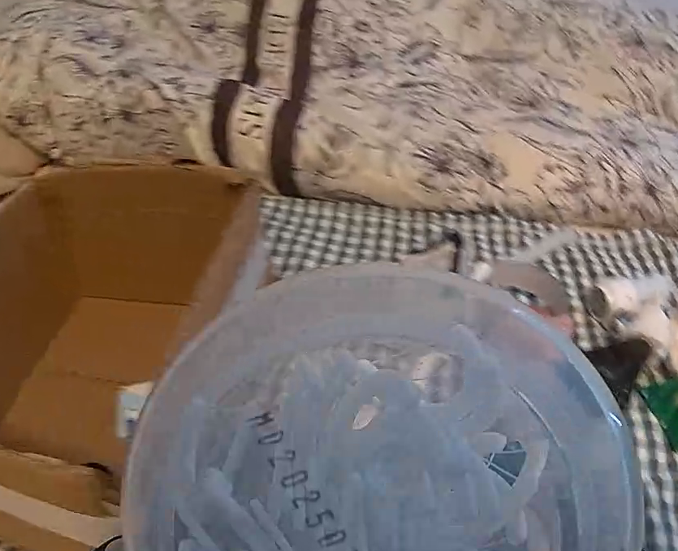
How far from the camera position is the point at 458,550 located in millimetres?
63

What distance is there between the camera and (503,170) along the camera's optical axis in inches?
22.53

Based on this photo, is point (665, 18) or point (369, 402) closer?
point (369, 402)

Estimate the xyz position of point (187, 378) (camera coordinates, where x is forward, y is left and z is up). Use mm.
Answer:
(78, 25, -16)

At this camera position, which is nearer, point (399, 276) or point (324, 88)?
point (399, 276)

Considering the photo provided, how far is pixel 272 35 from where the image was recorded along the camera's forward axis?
78.3 centimetres

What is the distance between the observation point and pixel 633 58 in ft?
2.207

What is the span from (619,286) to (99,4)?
950 mm

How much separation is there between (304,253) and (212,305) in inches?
10.59

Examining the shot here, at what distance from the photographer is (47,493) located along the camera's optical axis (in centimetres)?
17.5

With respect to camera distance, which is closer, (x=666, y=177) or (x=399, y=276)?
(x=399, y=276)

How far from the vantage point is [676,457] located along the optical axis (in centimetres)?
31.3

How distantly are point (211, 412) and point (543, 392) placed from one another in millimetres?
52

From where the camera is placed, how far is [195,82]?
635mm

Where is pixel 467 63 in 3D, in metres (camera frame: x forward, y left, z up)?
(0.747, -0.203, 0.348)

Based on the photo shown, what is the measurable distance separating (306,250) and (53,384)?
297 millimetres

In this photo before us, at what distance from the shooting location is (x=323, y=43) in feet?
2.540

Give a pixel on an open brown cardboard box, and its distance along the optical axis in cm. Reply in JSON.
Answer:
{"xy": [60, 321], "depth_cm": 44.3}
